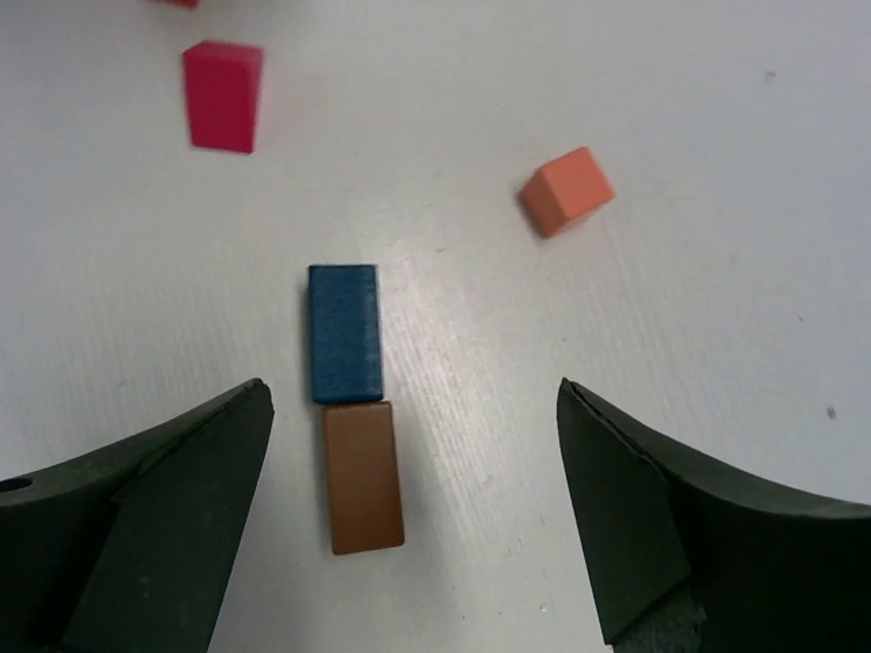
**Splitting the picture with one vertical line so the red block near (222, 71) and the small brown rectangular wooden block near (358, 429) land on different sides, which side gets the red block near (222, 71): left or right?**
left

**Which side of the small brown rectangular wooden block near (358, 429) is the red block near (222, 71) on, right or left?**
left

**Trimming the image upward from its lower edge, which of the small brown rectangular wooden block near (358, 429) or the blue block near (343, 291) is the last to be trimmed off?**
the blue block

